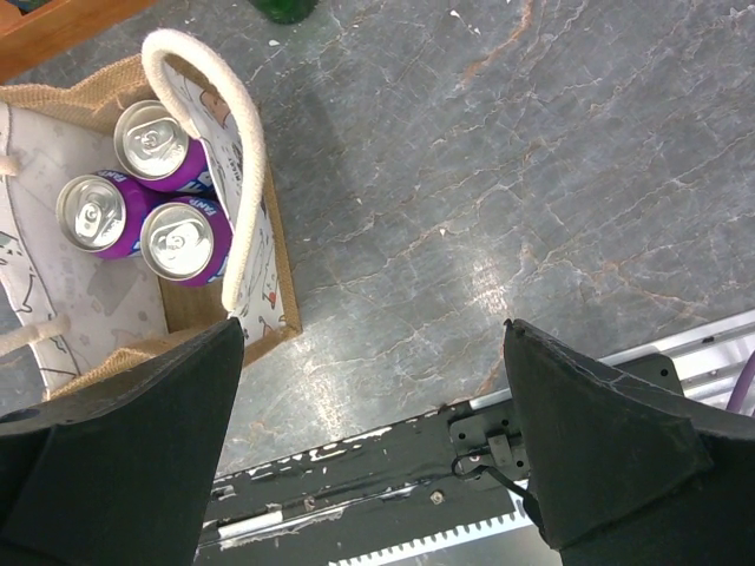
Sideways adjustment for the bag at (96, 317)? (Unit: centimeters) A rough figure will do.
left: 22 cm

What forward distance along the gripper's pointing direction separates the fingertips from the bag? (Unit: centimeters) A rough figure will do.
12 cm

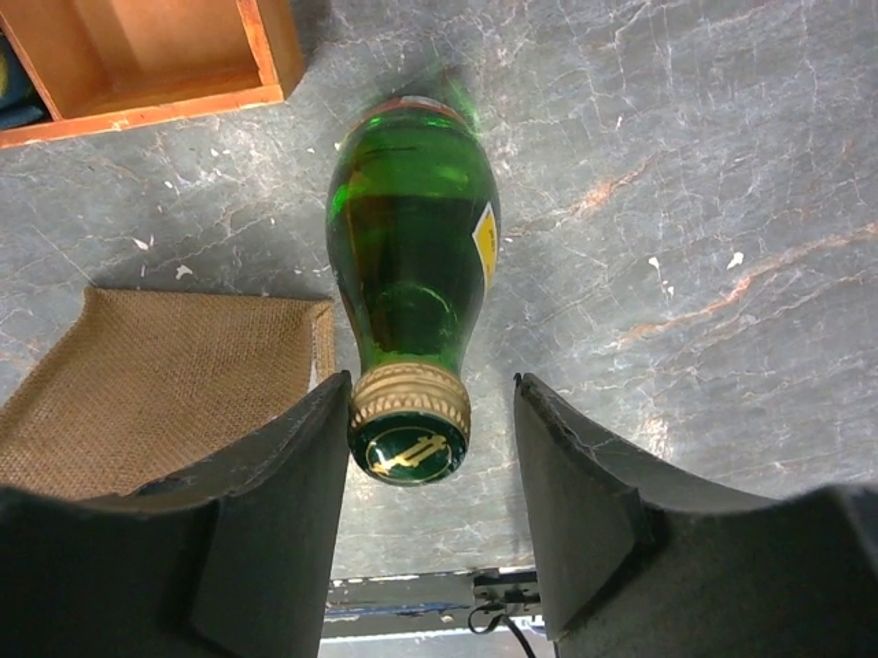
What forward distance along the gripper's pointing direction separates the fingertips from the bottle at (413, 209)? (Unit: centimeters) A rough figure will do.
5 cm

